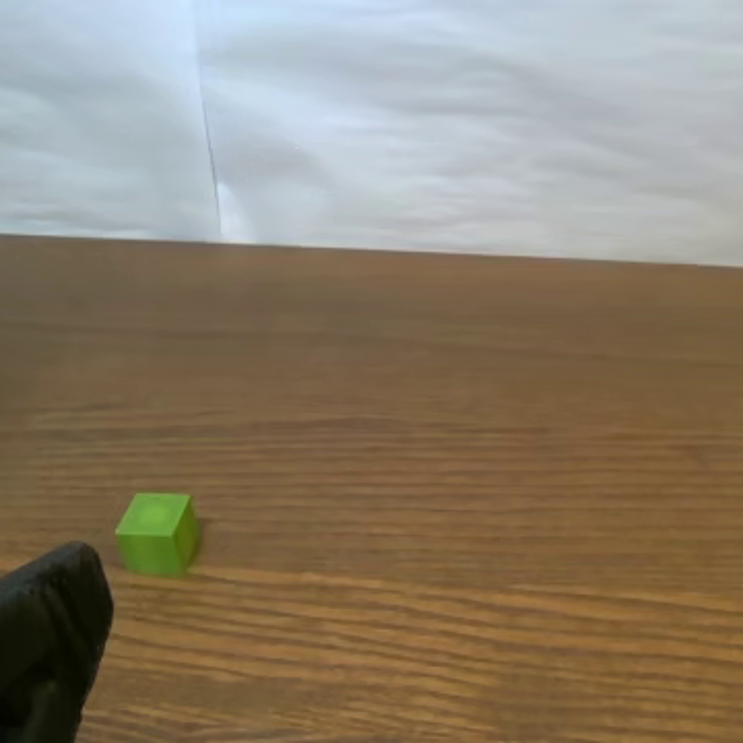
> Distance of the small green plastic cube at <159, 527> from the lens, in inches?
11.8
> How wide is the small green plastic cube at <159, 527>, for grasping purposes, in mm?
36
